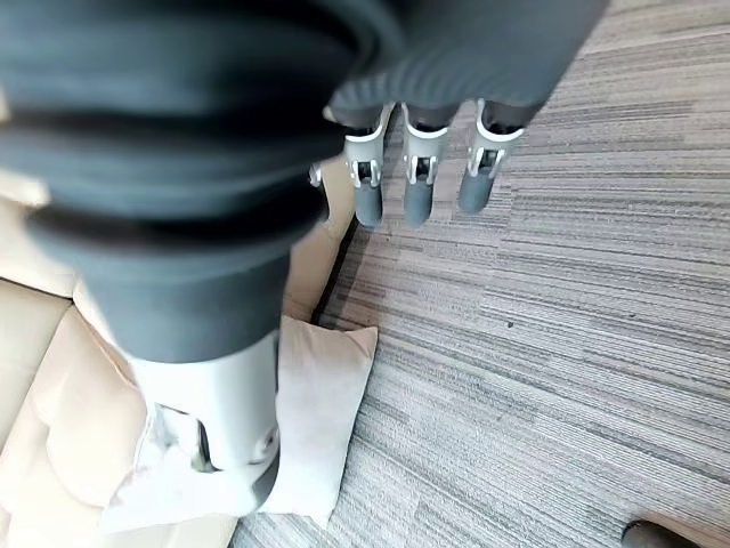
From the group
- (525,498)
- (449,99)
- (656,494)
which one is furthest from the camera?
(525,498)

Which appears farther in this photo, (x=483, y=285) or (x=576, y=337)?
(x=483, y=285)

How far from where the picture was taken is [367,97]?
0.079 metres

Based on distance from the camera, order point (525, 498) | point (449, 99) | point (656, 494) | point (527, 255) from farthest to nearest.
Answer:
point (527, 255) → point (525, 498) → point (656, 494) → point (449, 99)

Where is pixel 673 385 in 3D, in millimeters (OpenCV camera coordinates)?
(448, 128, 499)

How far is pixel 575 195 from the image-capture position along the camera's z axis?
0.645m

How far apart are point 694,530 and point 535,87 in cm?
63.2

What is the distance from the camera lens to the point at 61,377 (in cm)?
76.6

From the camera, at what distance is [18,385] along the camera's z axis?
90.3 centimetres

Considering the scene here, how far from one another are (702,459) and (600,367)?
0.156 metres

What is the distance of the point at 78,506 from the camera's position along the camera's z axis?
1.952ft

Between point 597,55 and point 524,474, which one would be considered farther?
point 597,55

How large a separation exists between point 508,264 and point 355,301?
348mm

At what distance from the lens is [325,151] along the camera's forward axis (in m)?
0.067

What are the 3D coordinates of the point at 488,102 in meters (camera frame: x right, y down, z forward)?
(0.036, -0.050, 0.095)

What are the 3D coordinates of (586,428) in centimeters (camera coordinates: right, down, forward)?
(35.4, 20.3, 54.2)

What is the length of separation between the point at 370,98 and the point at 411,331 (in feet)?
2.286

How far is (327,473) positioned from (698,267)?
70.2 cm

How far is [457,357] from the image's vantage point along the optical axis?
682mm

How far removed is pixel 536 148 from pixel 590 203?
16.3 centimetres

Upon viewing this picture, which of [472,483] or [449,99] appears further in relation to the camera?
[472,483]

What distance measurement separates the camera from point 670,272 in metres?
0.538

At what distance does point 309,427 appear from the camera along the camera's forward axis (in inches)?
26.42
